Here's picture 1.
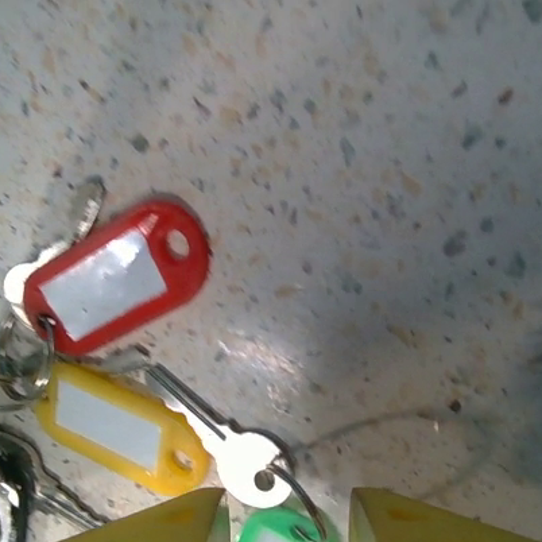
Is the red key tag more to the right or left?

left

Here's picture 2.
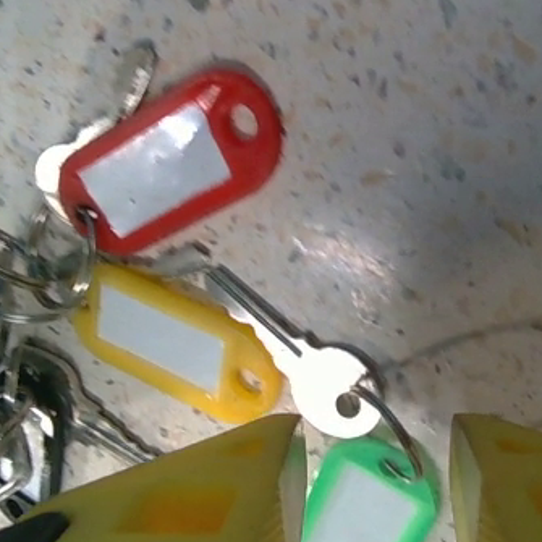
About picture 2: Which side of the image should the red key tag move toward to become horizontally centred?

right

